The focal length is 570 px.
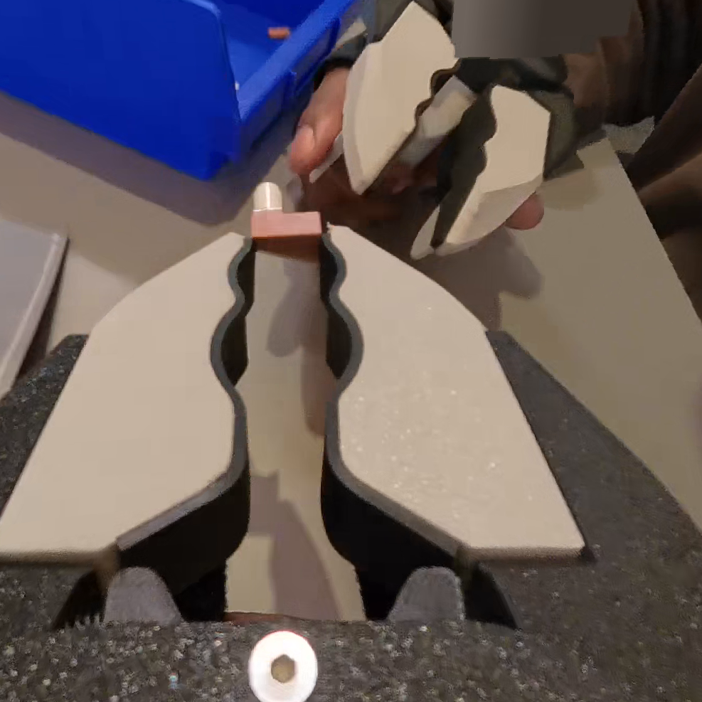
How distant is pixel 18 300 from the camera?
0.214 metres

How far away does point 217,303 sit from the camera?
3.92 inches

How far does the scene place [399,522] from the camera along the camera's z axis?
70 mm

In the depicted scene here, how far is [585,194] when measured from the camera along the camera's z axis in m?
0.384

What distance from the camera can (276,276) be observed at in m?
0.277

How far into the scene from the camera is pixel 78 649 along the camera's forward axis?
0.053 metres

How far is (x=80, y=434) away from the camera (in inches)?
2.97

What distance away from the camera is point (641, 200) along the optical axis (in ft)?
1.301

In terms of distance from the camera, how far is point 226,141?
26.4 centimetres

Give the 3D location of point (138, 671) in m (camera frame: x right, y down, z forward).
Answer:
(-0.019, 0.027, 0.052)
